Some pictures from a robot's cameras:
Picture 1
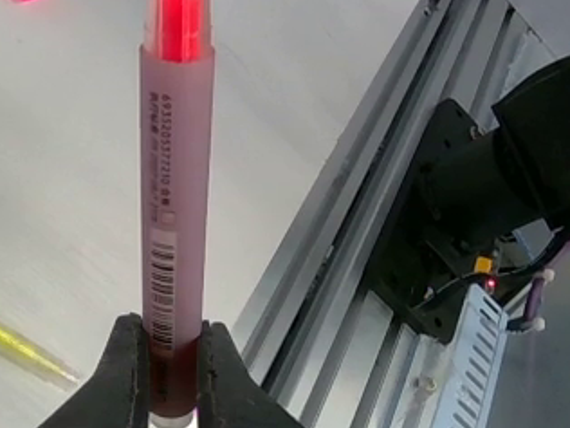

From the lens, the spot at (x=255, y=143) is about 16.2 inches away.
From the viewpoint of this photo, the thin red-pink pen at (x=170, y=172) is 4.1 inches away.
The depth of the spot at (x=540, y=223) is 22.8 inches.
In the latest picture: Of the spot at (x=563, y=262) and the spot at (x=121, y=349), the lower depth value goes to the spot at (x=121, y=349).
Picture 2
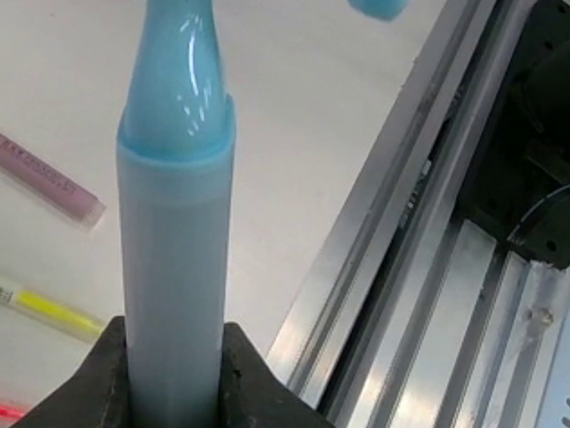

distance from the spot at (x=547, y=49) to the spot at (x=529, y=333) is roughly 7.6 inches
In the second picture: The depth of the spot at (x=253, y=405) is 3.9 inches.
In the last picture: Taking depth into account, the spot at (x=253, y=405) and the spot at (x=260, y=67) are 11.6 inches apart.
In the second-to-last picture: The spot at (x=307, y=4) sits 19.7 inches from the camera.
